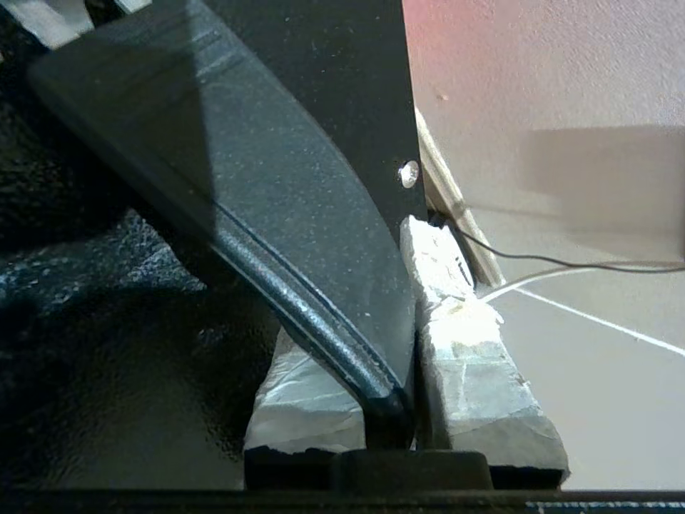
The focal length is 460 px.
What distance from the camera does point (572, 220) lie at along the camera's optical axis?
1.488ft

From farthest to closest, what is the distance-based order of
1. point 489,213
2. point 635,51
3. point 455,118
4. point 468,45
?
point 489,213, point 455,118, point 468,45, point 635,51

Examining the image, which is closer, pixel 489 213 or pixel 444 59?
pixel 444 59

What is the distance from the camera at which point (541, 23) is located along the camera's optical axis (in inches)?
11.48

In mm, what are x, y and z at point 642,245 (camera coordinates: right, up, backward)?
(277, 10, -420)

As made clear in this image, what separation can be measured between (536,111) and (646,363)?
0.39m

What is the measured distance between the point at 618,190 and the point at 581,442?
34.2 centimetres

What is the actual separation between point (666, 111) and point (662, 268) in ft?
0.64

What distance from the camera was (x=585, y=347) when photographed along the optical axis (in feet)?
2.00

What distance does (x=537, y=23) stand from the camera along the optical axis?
295mm

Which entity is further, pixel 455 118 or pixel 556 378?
pixel 556 378

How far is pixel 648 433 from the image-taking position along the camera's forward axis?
0.52m

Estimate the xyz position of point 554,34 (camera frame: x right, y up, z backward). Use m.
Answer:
(0.137, 0.143, -0.293)

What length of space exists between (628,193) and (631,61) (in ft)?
0.43

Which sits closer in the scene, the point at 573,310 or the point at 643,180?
the point at 643,180

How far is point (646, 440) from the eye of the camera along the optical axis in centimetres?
52.2

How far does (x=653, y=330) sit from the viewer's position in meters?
0.55

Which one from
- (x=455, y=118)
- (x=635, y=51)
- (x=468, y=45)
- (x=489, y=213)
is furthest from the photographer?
(x=489, y=213)

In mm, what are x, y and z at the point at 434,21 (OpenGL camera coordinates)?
(70, 178, -344)

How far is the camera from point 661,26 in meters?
0.25

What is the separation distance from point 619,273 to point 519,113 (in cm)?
22.8

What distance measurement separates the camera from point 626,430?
1.764 ft
